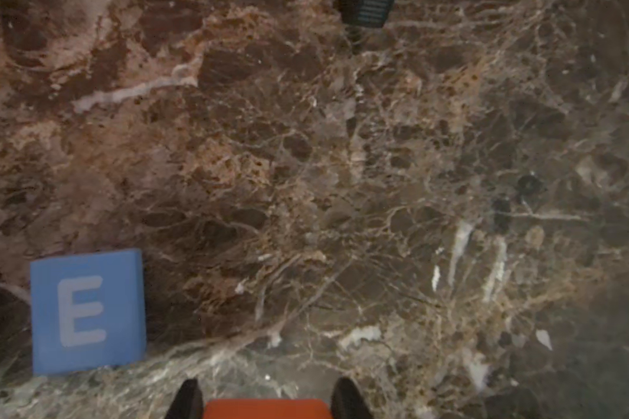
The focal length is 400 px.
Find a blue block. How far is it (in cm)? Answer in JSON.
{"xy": [89, 322], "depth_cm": 11.5}
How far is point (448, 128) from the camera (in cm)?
15.6
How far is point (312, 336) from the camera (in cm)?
14.0
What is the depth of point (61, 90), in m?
0.135
